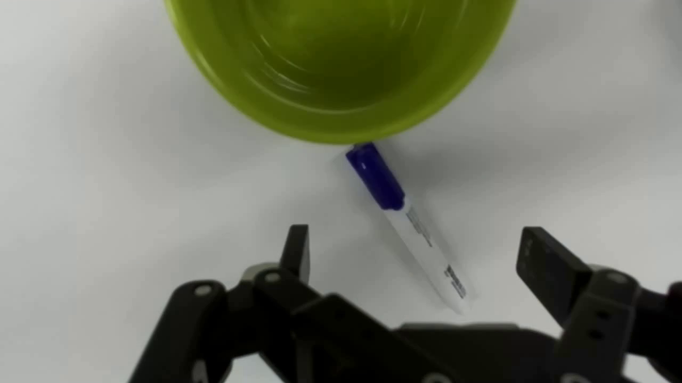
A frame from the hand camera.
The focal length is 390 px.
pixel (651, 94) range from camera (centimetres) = 20.5
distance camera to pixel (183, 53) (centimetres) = 18.5
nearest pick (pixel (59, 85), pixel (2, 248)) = pixel (59, 85)
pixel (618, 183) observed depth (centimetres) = 22.7
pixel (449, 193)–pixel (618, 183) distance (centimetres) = 9.9
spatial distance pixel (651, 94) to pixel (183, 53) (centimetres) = 23.9
